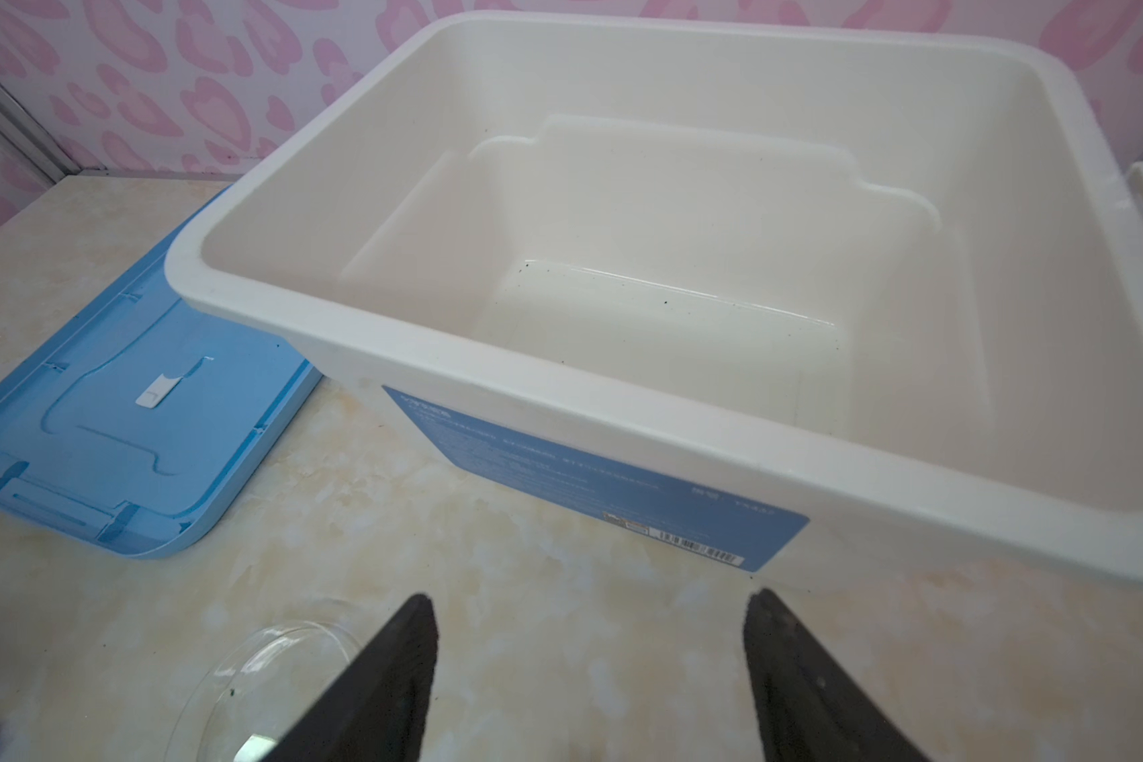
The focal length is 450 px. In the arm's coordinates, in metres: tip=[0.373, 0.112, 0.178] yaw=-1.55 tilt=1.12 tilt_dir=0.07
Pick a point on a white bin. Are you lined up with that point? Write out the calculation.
White bin: pixel (784, 267)
Where the gripper would land if lowered straight down: (614, 683)
Gap right in the image ≈ 0.132 m
Gap up in the image ≈ 0.223 m
Image right, in the arm's axes = (cos(yaw), sin(yaw)) = (cos(-1.55), sin(-1.55)) = (0.021, -1.000)
Image up, in the arm's axes = (-sin(yaw), cos(yaw)) = (1.000, 0.021)
Move = gap right * image right + gap up * image up = 0.132 * (0.021, -1.000) + 0.223 * (1.000, 0.021) = (0.226, -0.127) m
Goal = tip + move = (0.373, 0.112) + (0.226, -0.127) = (0.599, -0.015) m
Distance to move = sqrt(0.226^2 + (-0.127)^2) = 0.259 m
Lined up (within 0.02 m)? 0.259 >= 0.02, so no
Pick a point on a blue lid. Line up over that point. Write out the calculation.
Blue lid: pixel (117, 461)
Where the gripper would land if lowered straight down: (614, 683)
Gap right in the image ≈ -0.345 m
Gap up in the image ≈ 0.125 m
Image right, in the arm's axes = (cos(yaw), sin(yaw)) = (cos(-1.55), sin(-1.55)) = (0.021, -1.000)
Image up, in the arm's axes = (-sin(yaw), cos(yaw)) = (1.000, 0.021)
Move = gap right * image right + gap up * image up = -0.345 * (0.021, -1.000) + 0.125 * (1.000, 0.021) = (0.118, 0.348) m
Goal = tip + move = (0.373, 0.112) + (0.118, 0.348) = (0.491, 0.460) m
Distance to move = sqrt(0.118^2 + 0.348^2) = 0.367 m
Lined up before the move (within 0.02 m)? 0.367 >= 0.02, so no
